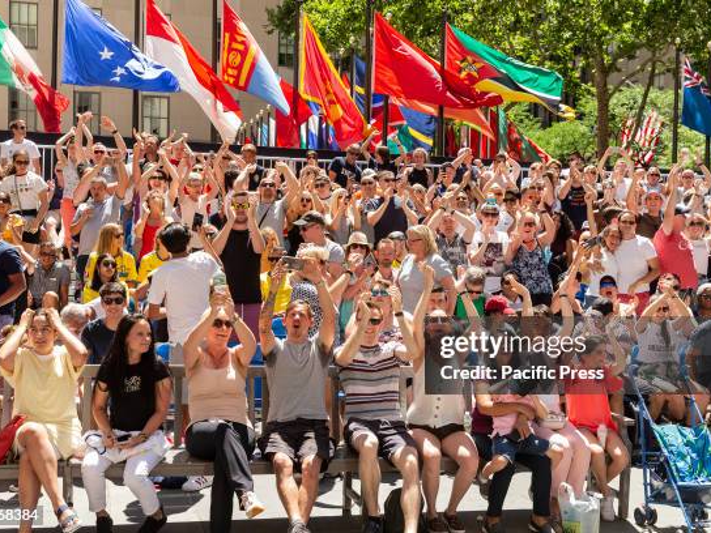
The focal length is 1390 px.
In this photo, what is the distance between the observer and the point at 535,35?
134 feet

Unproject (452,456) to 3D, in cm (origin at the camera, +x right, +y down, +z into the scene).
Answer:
(68, 132, 967)

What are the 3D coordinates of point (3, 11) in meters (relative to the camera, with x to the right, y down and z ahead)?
(-13.34, -9.68, 52.63)

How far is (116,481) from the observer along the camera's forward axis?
30.1 feet

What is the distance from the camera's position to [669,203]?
14.8 m

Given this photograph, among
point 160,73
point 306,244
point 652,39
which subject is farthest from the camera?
point 652,39

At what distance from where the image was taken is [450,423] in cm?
983

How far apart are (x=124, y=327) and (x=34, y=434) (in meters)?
0.92

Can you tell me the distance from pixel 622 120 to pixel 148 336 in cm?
4209

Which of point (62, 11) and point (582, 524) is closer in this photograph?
point (582, 524)

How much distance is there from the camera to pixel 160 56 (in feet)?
62.5

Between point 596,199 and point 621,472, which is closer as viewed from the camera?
point 621,472

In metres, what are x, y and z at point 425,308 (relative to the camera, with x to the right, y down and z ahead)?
(0.51, 0.31, 10.12)

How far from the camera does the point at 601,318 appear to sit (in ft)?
36.9

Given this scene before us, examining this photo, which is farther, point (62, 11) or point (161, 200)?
point (62, 11)

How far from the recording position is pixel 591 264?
13.8 meters

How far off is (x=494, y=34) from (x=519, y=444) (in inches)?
1256

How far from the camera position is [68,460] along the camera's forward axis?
9.25 metres

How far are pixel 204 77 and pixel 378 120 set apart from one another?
11.7 m

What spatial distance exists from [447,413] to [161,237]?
2.83m

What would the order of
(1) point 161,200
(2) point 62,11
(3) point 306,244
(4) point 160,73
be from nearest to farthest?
(3) point 306,244 → (1) point 161,200 → (4) point 160,73 → (2) point 62,11

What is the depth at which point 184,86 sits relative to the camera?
19.3 m

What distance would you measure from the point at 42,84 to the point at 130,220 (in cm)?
486
